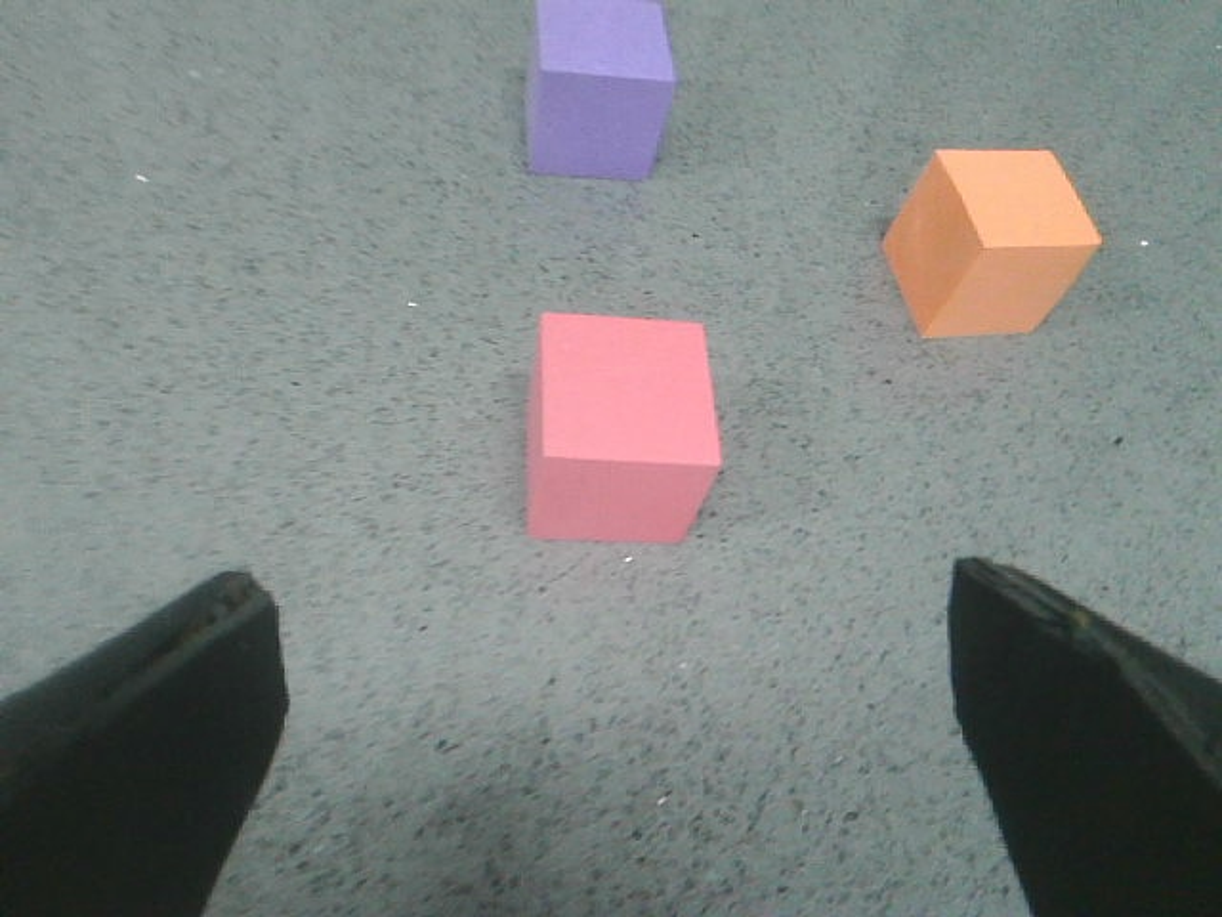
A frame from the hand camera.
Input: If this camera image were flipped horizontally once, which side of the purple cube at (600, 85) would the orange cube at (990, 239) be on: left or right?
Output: left
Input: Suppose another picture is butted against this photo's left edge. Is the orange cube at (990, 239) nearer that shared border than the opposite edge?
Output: no
